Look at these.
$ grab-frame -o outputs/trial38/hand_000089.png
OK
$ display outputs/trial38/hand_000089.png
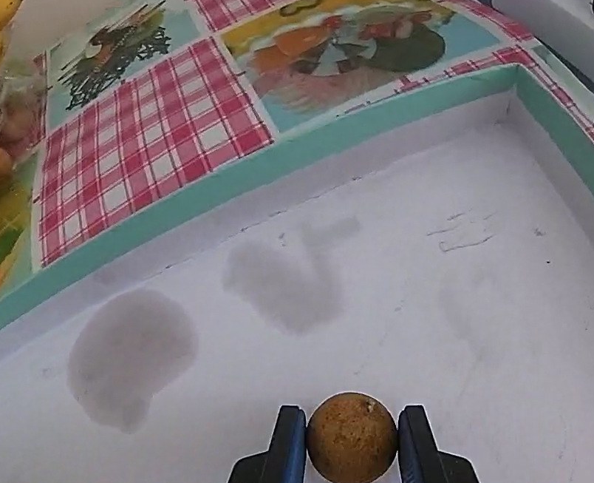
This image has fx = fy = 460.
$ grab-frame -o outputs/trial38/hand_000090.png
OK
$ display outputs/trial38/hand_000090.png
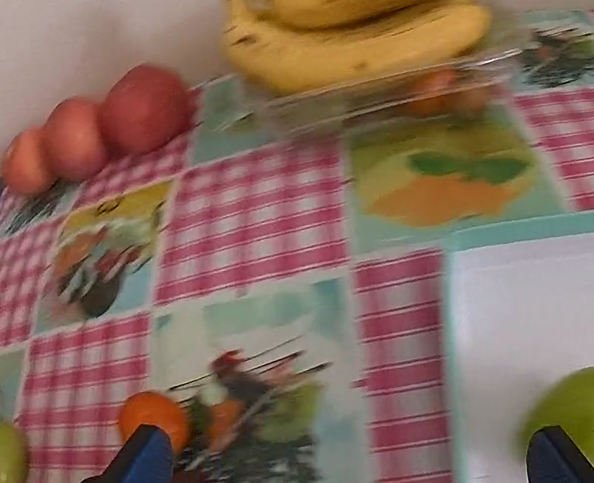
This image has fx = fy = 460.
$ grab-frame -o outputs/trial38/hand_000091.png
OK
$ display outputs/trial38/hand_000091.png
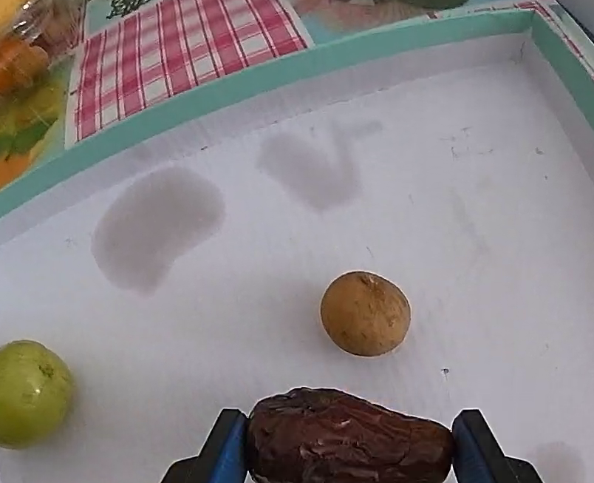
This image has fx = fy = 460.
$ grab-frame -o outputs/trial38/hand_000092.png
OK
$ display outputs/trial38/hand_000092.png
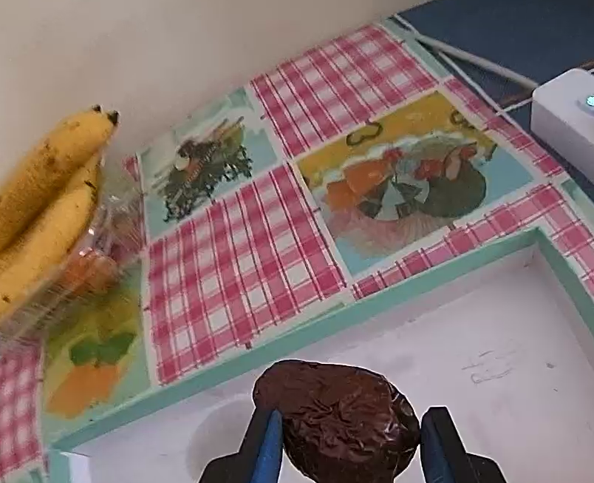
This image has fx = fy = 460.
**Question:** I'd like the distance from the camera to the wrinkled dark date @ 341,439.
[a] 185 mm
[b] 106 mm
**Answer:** b

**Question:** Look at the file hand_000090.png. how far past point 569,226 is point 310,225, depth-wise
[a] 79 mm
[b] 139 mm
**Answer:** a

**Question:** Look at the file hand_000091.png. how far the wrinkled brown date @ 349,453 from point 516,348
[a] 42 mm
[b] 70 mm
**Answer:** b

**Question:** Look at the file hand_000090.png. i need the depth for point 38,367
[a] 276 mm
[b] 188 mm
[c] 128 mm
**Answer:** a

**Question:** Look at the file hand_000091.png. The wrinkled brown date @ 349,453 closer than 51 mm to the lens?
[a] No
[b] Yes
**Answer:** a

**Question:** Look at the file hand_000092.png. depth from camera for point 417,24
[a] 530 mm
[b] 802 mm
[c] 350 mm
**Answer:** c

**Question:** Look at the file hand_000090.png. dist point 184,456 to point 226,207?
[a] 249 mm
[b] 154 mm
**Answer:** b

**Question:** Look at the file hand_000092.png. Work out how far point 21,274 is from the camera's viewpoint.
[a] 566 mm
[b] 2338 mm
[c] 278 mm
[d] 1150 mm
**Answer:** c

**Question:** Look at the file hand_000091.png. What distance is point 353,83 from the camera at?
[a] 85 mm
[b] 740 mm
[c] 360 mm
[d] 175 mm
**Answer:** d

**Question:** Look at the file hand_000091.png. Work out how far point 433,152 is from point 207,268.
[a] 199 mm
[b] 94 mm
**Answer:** b

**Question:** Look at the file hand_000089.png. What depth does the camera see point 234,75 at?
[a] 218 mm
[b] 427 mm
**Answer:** a

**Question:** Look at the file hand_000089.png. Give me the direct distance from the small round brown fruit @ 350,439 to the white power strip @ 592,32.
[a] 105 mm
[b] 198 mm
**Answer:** b

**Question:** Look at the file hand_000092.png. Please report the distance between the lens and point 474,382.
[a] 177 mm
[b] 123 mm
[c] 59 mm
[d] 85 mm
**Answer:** a

